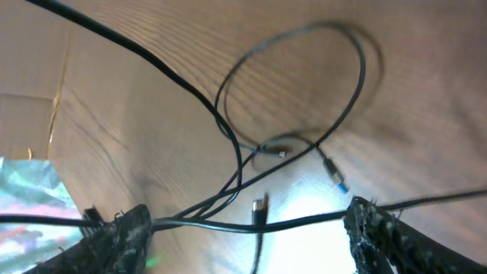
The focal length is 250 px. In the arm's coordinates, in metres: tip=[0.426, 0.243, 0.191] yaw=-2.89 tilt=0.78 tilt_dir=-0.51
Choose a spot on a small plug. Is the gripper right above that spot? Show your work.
Small plug: at (335, 174)
Going straight down, the gripper lands at: (352, 182)
Error right in the image ≈ -0.016 m
Error up in the image ≈ 0.007 m
Image right, in the arm's axes = (cos(yaw), sin(yaw)) = (cos(-2.89), sin(-2.89)) = (-0.969, -0.249)
Image up, in the arm's axes = (-sin(yaw), cos(yaw)) = (0.249, -0.969)
Move = error right · image right + error up · image up = -0.016 · (-0.969, -0.249) + 0.007 · (0.249, -0.969) = (0.017, -0.003) m
Target = tip + move = (0.426, 0.243) + (0.017, -0.003) = (0.443, 0.240) m
Length of the move = √(0.017² + (-0.003)²) = 0.017 m
Lined up (within 0.02 m)? 0.017 < 0.02, so yes
